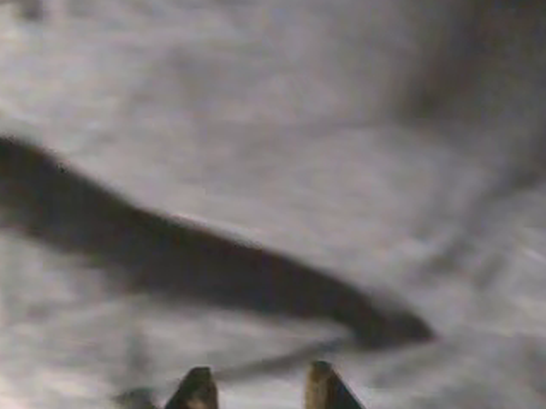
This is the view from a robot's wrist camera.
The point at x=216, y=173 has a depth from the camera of 17.4 centimeters.
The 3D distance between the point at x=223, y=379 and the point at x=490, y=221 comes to 11.0 centimeters.
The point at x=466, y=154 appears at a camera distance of 14.2 centimeters.
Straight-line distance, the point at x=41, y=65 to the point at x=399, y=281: 13.6 centimeters.
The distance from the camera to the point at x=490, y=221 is 14.5 centimeters.
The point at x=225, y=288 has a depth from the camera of 18.8 centimeters.
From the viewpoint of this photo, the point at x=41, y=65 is 18.5 centimeters away.
